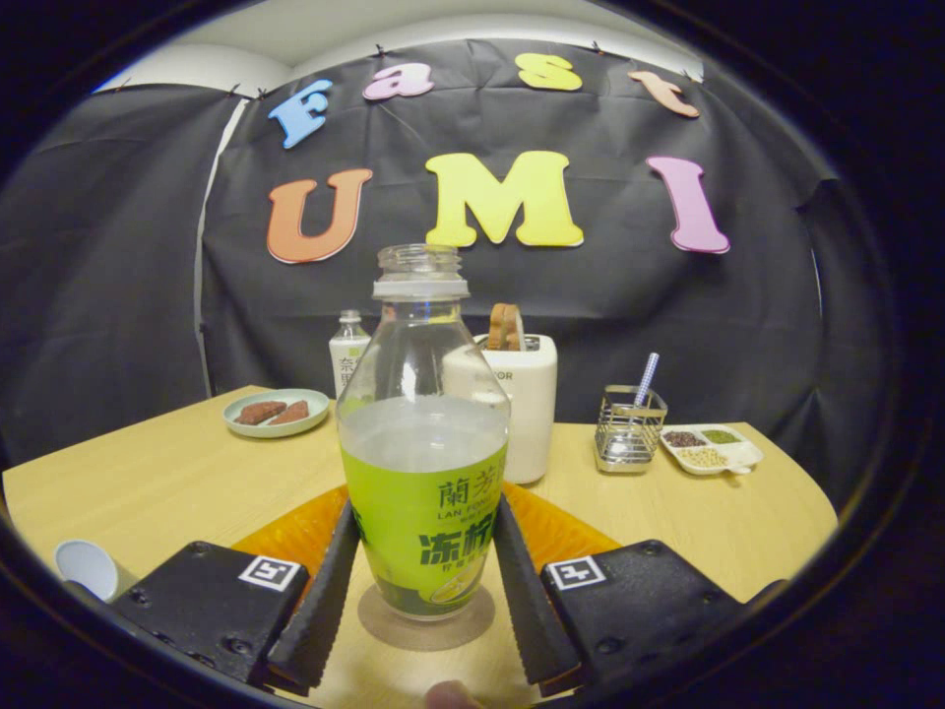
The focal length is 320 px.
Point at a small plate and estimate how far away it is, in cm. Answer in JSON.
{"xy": [286, 395], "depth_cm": 63.2}
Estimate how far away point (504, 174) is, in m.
0.557
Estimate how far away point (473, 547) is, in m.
0.107
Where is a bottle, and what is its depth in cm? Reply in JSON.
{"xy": [422, 405], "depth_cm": 9.7}
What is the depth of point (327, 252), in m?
0.674
